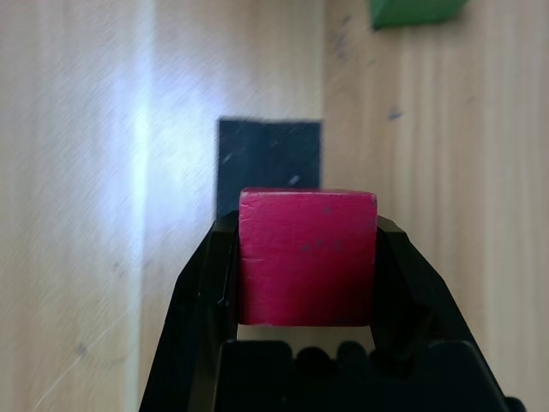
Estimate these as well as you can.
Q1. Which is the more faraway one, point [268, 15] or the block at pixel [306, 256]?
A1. point [268, 15]

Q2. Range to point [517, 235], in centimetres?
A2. 15.7 centimetres

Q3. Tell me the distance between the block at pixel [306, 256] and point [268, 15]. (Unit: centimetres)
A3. 12.0 centimetres

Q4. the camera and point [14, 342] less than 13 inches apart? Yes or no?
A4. yes

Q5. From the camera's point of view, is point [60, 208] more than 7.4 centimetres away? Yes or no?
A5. yes

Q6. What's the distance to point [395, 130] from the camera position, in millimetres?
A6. 157 millimetres

